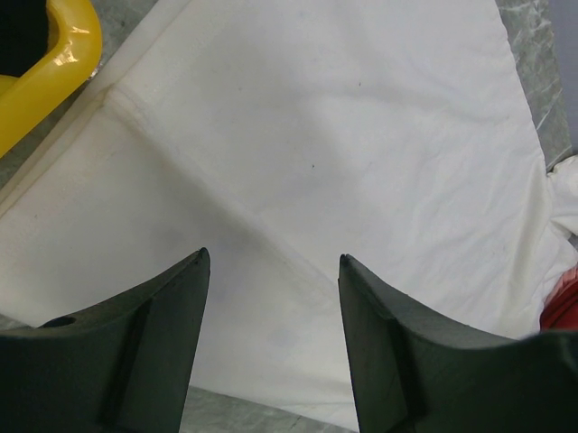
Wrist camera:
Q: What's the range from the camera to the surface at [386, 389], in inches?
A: Roughly 3.1 inches
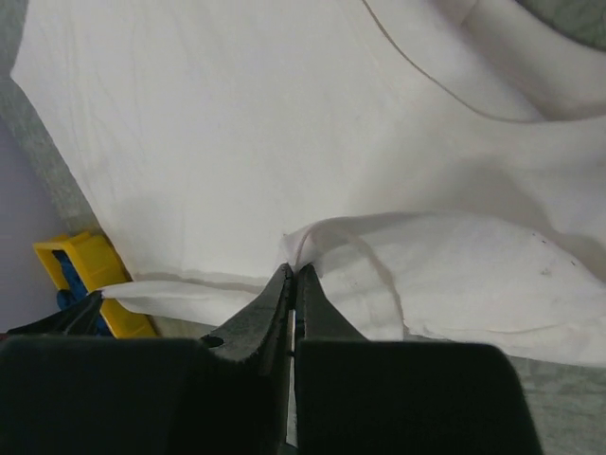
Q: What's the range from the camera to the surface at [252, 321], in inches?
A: Roughly 3.4 inches
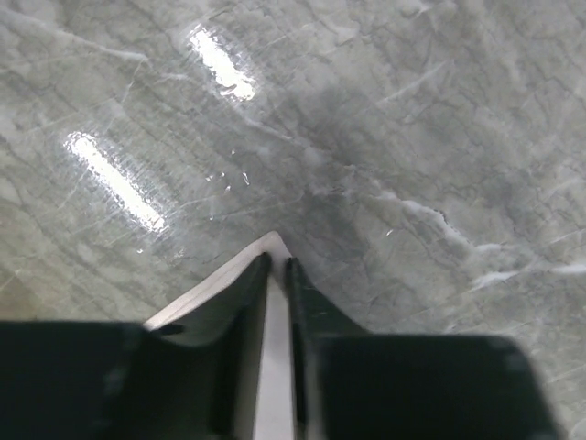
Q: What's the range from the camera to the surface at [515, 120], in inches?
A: Roughly 5.8 inches
